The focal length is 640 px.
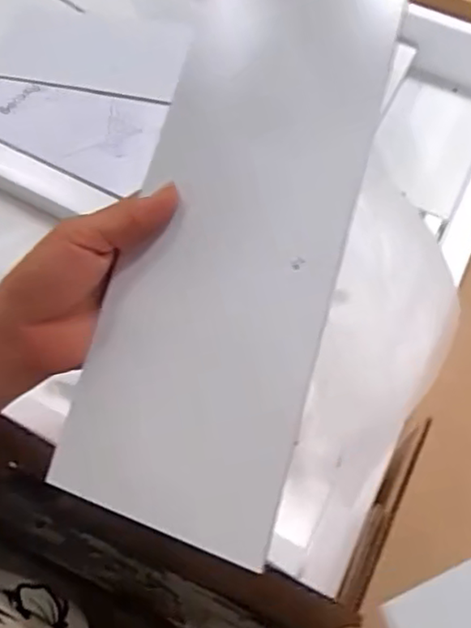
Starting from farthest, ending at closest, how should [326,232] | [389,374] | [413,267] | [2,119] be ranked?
[2,119] → [413,267] → [389,374] → [326,232]

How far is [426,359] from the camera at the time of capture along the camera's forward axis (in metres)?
0.527

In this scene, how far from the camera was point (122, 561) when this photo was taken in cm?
56.8

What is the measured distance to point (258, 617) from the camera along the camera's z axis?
55.1 centimetres

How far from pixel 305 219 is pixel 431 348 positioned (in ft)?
0.851

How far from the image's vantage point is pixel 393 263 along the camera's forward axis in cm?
61.3

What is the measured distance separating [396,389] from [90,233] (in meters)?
0.302

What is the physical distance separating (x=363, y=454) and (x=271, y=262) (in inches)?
10.10

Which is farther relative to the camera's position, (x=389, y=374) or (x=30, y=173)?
(x=30, y=173)

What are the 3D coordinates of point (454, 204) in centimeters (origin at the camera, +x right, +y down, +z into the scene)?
(21.5, -10.8, 62.6)

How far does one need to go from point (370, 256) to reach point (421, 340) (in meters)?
0.127

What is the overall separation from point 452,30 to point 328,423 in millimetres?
471

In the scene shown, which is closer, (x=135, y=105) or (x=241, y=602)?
(x=241, y=602)

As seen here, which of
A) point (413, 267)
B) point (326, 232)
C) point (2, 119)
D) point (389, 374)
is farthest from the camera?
point (2, 119)

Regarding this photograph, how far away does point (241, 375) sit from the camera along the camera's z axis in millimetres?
308

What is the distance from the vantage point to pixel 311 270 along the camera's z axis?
0.992 ft

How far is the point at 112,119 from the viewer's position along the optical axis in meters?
0.659

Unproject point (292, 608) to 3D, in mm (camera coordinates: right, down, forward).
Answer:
(47, 240, 552)

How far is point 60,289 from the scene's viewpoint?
1.089 feet

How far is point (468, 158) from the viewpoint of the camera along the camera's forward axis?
0.661m

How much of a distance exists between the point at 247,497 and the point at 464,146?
0.524m

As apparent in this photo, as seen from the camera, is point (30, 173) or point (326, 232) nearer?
point (326, 232)

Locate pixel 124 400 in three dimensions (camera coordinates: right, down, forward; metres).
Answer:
(-0.056, 0.043, 0.332)
